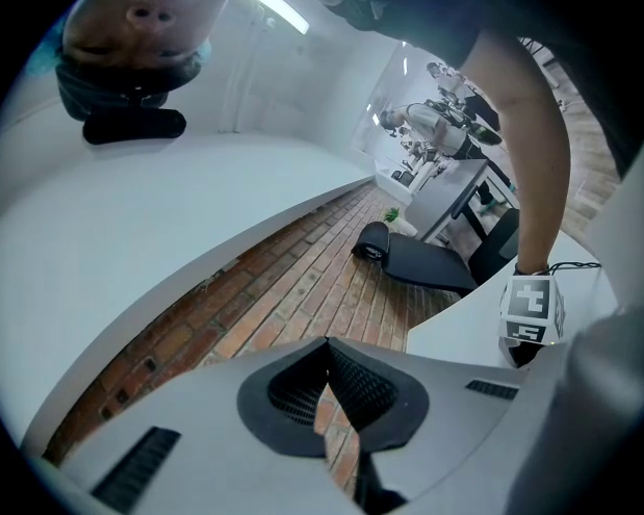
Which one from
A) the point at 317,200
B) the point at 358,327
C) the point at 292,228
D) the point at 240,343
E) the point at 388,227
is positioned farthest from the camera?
the point at 388,227

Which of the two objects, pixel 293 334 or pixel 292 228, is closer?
pixel 293 334

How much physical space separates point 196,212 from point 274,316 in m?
0.39

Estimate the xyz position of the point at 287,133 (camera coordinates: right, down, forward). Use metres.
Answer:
(-0.605, -2.154, 2.291)

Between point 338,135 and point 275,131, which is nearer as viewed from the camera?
point 275,131

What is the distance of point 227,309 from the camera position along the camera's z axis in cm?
38.5

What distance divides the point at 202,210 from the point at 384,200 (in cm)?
199.2

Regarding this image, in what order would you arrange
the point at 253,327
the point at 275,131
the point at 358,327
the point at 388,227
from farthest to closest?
the point at 275,131, the point at 388,227, the point at 358,327, the point at 253,327

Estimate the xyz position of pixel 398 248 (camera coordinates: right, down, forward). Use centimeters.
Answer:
(38.1, -4.7, 72.9)

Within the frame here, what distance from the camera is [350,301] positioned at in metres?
0.57

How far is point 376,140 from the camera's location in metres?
3.68

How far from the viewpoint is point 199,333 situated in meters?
0.31

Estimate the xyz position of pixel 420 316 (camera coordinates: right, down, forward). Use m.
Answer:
(0.471, 0.284, 0.647)

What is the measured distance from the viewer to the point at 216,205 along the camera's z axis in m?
0.45

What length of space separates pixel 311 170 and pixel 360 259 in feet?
2.62

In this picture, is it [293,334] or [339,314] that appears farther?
[339,314]

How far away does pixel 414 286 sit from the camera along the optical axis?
0.80m

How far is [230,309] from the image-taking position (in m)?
0.39

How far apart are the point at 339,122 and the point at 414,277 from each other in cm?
300.8

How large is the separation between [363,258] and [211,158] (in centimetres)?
99.0

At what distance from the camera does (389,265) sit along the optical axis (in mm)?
582

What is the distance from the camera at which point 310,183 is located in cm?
87.1

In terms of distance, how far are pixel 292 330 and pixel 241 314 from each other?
5.89 inches
